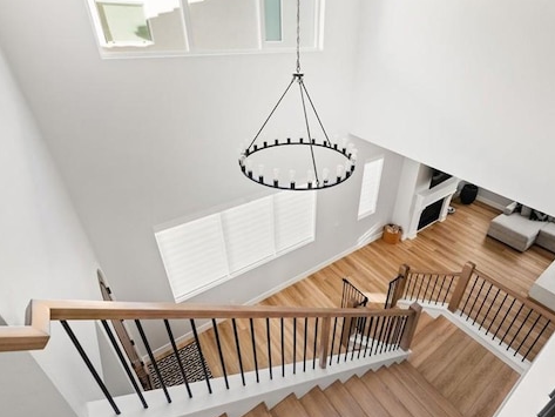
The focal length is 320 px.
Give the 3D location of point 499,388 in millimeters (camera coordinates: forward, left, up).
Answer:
(3631, -2717, -2192)

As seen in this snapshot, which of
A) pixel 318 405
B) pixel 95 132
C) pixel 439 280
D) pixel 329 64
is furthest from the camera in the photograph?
pixel 439 280

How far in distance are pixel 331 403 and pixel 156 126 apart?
125 inches

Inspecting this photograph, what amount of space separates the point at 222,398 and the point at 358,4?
187 inches

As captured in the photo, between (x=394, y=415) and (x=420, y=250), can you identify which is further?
(x=420, y=250)

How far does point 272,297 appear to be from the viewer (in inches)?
225

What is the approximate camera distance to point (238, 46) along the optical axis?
3711 millimetres

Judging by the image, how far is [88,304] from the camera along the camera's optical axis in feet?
4.60

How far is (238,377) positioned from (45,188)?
198 cm

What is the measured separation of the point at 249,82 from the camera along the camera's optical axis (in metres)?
3.83

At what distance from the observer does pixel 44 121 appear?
2.96 meters

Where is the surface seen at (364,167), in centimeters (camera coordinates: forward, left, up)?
(578, -165, 77)

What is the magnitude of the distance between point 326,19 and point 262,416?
4338mm

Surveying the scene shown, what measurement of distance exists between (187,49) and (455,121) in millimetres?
3101

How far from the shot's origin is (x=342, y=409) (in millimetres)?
2706

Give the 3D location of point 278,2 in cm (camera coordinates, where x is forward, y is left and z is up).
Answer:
(380, -3, 249)

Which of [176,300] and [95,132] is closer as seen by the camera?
[95,132]

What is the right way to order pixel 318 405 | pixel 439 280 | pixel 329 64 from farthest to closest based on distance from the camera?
pixel 439 280, pixel 329 64, pixel 318 405

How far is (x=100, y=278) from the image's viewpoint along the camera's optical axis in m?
3.63

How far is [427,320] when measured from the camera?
182 inches

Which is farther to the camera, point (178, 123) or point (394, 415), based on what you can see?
point (178, 123)

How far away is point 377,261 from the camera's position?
6.43 meters

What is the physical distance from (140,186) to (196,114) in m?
1.01
